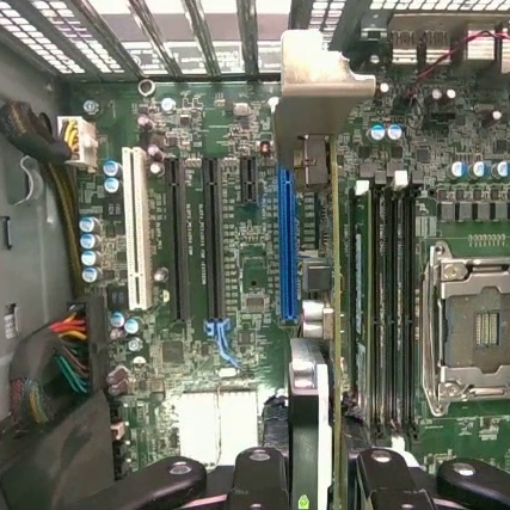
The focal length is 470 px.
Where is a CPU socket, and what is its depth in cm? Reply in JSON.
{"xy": [485, 306], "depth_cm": 27.2}
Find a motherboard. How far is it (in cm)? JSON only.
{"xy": [485, 348], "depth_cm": 27.5}
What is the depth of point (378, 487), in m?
0.093
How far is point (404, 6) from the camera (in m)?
0.219
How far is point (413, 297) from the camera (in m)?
0.269
